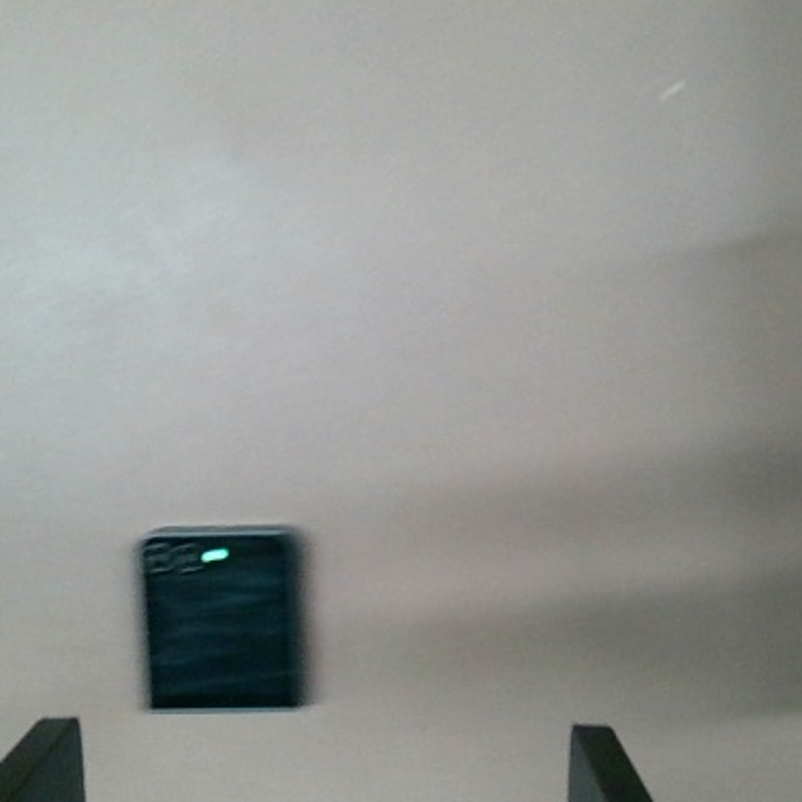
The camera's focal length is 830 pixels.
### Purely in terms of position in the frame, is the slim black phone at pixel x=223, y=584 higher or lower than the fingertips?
higher

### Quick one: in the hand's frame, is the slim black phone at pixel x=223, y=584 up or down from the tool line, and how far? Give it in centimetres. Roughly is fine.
3 down

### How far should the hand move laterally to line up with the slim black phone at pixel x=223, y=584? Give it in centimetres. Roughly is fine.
6 left

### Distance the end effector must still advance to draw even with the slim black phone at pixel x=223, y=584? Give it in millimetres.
216

